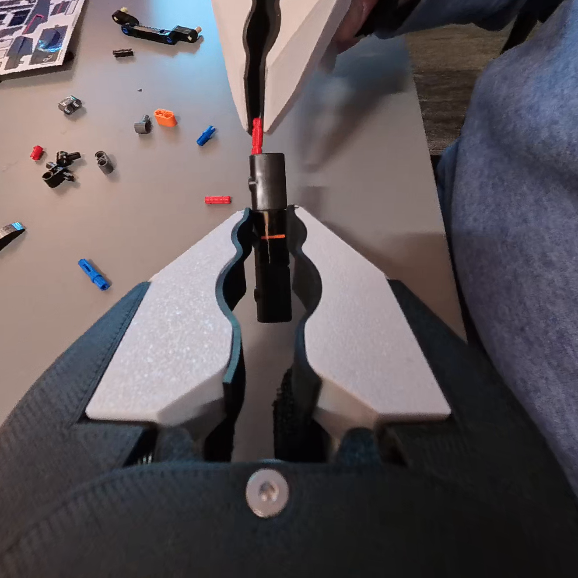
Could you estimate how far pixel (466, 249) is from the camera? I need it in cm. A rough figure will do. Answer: Looks like 18 centimeters.
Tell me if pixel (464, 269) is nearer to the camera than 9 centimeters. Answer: no
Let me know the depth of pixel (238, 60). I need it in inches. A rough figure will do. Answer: Around 5 inches.
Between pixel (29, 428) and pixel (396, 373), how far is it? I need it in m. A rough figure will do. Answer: Approximately 0.07 meters.
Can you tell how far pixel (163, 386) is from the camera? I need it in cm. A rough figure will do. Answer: It's about 7 centimeters away.
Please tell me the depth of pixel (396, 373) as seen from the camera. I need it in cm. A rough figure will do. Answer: 7 centimeters or so.
